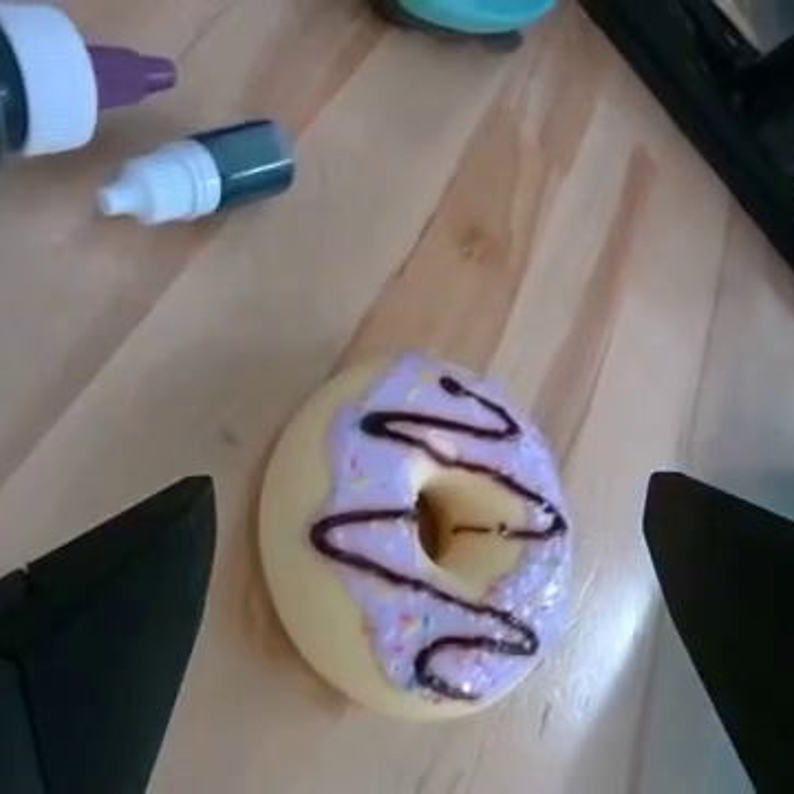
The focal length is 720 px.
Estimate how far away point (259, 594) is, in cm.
15.5
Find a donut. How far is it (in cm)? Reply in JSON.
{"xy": [413, 510], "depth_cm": 15.1}
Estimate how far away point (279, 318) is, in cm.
18.0
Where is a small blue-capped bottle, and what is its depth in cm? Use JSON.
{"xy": [221, 168], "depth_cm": 16.3}
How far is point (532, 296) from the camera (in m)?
0.25
